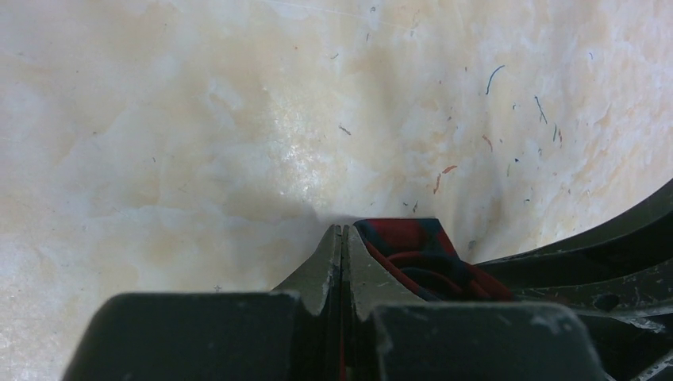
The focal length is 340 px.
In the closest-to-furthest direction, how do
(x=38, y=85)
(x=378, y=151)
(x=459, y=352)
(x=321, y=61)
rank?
(x=459, y=352), (x=38, y=85), (x=321, y=61), (x=378, y=151)

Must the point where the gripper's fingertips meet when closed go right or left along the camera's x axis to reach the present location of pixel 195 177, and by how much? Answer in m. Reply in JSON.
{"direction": "left", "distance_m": 0.056}

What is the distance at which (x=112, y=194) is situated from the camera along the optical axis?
4.69 inches

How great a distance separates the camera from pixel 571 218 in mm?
275

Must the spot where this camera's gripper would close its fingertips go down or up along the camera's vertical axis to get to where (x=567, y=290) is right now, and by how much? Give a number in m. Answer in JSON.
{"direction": "down", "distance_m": 0.027}

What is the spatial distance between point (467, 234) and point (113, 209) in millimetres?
187

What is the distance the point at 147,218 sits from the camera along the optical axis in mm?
126

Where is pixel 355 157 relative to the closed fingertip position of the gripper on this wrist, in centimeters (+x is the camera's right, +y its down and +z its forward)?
(0.7, -3.5, 1.6)

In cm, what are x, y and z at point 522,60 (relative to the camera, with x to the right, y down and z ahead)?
(11.2, -8.1, 21.1)

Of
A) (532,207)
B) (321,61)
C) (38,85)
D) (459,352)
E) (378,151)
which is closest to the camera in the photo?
(459,352)

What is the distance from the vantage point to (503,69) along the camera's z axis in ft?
0.67

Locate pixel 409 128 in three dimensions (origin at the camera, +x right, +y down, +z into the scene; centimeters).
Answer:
(3.5, -3.2, 17.8)

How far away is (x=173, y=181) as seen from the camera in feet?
0.42

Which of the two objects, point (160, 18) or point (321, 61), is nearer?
point (160, 18)

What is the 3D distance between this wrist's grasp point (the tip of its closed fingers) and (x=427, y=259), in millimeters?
57

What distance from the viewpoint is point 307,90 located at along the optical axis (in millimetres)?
147

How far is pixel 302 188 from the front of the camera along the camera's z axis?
15.5 centimetres

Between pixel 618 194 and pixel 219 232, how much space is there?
1.131ft

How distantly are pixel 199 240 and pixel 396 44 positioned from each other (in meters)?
0.13

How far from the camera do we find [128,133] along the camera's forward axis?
11.8 cm

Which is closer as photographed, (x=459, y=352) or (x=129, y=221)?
(x=459, y=352)

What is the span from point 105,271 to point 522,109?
239 millimetres

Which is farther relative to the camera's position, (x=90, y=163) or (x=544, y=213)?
(x=544, y=213)

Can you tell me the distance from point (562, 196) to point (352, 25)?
0.700ft

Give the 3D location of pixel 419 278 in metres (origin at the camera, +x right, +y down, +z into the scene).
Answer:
(0.038, 0.044, 0.171)

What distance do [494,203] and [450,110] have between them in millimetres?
74

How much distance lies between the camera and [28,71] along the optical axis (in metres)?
0.10
